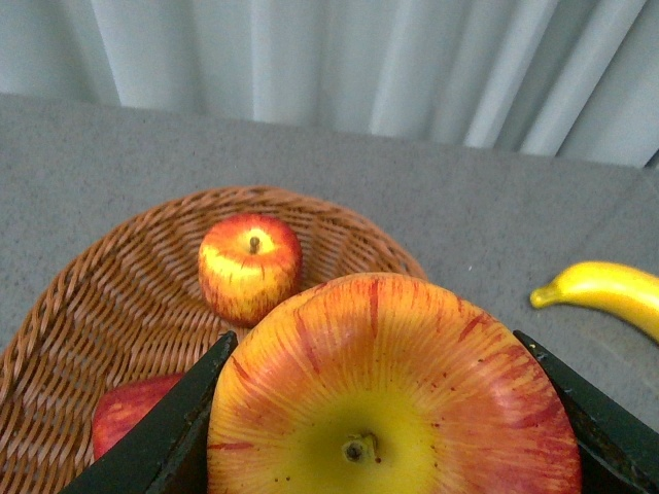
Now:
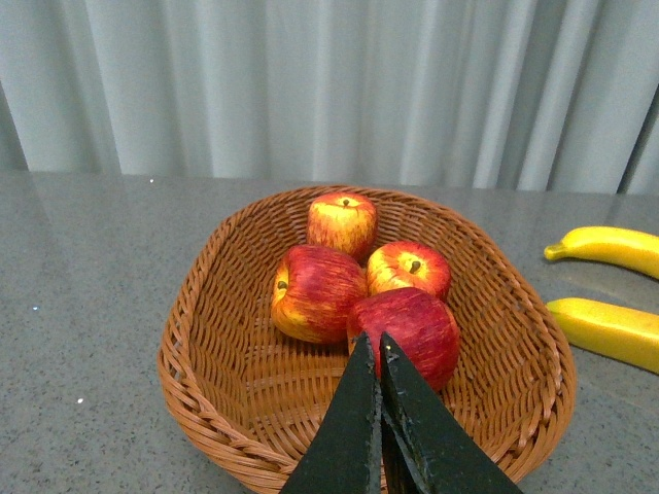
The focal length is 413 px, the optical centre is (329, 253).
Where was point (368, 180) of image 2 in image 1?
[328, 125]
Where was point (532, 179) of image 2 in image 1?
[543, 141]
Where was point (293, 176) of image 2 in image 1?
[231, 110]
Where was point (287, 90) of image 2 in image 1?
out of view
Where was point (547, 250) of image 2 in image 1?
[535, 296]
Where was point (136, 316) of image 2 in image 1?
out of view
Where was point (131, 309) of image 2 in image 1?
out of view
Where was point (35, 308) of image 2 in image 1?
out of view
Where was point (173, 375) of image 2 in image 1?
out of view
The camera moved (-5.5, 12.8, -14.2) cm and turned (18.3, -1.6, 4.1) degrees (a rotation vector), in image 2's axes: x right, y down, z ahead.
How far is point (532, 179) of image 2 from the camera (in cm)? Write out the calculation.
Same point in image 1: (543, 141)
Lens distortion: small
Corrected for the turn = (543, 141) rotated by (-18.3, 1.6, -4.1) degrees = (545, 260)
Parallax in y = 260 - 179 = 81 px
Pixels from centre = 260 - 253 = 7 px
Depth = (focal length * move down - pixels from centre * move ahead) / parallax = (413 * 12.8 - 7 * (-14.2)) / 81 = (5286.4 - (-99.4)) / 81 = 5385.8 / 81 = 66.5 cm
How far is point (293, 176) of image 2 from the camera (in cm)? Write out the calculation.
Same point in image 1: (231, 110)
Lens distortion: small
Corrected for the turn = (231, 110) rotated by (-18.3, 1.6, -4.1) degrees = (243, 254)
Parallax in y = 254 - 176 = 78 px
Pixels from centre = 254 - 253 = 1 px
Depth = (focal length * move down - pixels from centre * move ahead) / parallax = (413 * 12.8 - 1 * (-14.2)) / 78 = (5286.4 - (-14.2)) / 78 = 5300.6 / 78 = 68.0 cm
